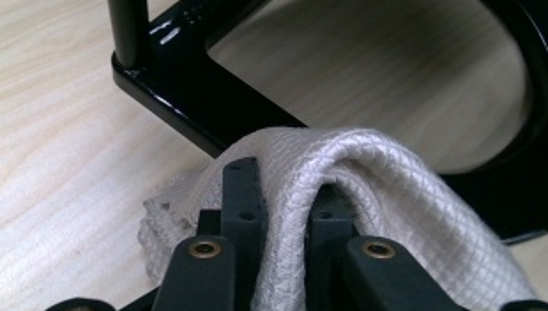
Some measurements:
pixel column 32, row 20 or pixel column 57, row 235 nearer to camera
pixel column 57, row 235

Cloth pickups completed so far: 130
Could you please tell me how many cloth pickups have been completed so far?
130 pickups

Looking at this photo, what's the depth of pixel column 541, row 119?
around 22.9 centimeters

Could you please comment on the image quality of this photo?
The image is somewhat soft and grainy, though the main shapes are easy to make out.

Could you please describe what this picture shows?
A black gripper is holding a whitish textured cloth above a pale wood-grain surface, with a glossy black frame-like object behind it.

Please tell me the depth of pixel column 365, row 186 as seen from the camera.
around 9.4 centimeters

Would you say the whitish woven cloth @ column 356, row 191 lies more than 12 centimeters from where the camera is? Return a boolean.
false

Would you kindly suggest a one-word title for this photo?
Grasp

